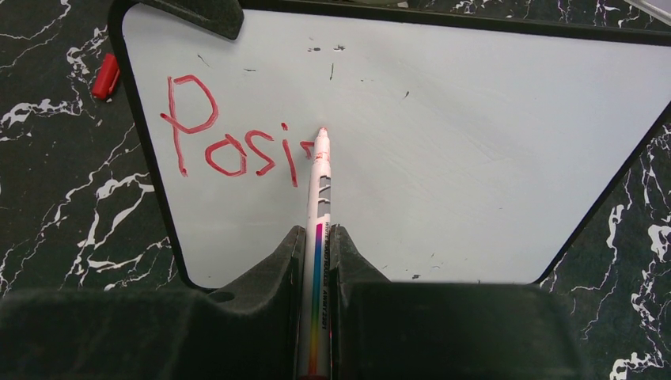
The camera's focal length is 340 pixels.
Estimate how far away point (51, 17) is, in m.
0.329
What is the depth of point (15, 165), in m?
0.294
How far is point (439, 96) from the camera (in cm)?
18.2
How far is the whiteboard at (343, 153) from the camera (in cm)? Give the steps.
Actual span ≈ 28.9 cm
Opposite edges: (145, 145), (619, 166)
Span in pixels = √((619 - 145)² + (166 - 145)²) = 474 px
Depth = focal length · actual span / span in pixels = 340 · 28.9 / 474 = 20.7 cm
